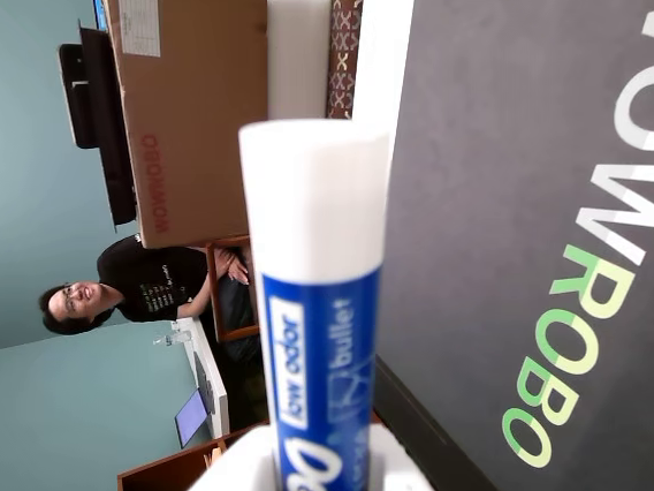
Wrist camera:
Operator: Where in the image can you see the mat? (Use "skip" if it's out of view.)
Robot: (546, 206)
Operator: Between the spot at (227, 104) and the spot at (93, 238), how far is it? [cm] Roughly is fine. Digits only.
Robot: 235
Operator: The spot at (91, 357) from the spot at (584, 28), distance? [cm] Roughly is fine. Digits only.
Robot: 285
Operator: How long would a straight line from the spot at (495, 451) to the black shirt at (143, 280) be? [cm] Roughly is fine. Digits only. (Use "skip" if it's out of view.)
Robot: 165
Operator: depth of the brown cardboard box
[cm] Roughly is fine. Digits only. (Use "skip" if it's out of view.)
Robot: 64
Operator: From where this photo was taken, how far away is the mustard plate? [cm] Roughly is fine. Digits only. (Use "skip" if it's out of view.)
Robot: skip
